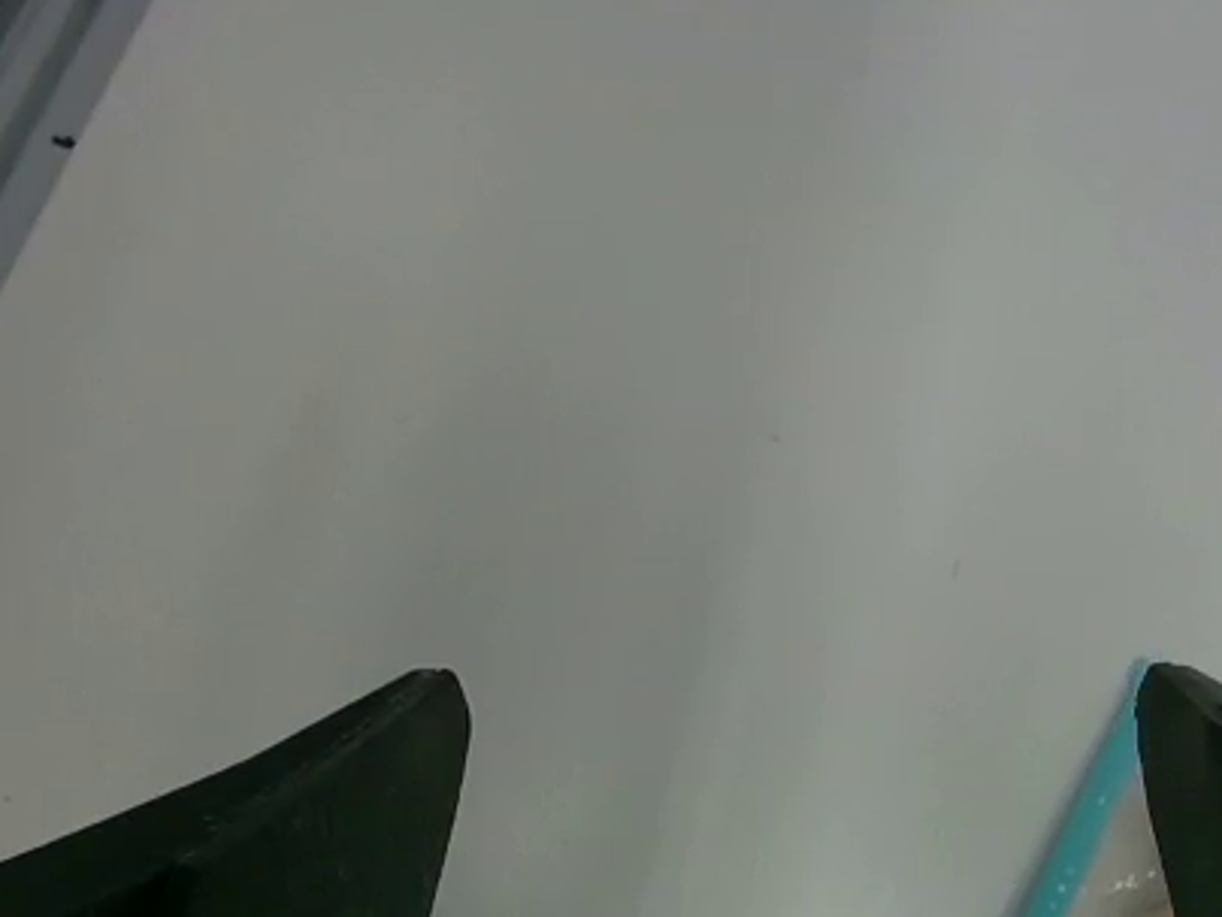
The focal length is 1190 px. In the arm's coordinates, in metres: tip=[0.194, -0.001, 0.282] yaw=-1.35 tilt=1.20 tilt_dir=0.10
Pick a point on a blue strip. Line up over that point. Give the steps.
Blue strip: pixel (1114, 770)
Going straight down, the gripper lands at: (566, 839)
Error right in the picture: about 0.207 m
Error up in the picture: about 0.029 m
Picture right, in the arm's axes = (cos(yaw), sin(yaw)) = (cos(-1.35), sin(-1.35)) = (0.219, -0.976)
Picture up, in the arm's axes = (-sin(yaw), cos(yaw)) = (0.976, 0.219)
Move = error right * picture right + error up * picture up = 0.207 * (0.219, -0.976) + 0.029 * (0.976, 0.219) = (0.074, -0.196) m
Goal = tip + move = (0.194, -0.001) + (0.074, -0.196) = (0.268, -0.197) m
Length of the move = sqrt(0.074^2 + (-0.196)^2) = 0.210 m
Already lined up (within 0.02 m)? 0.210 >= 0.02, so no
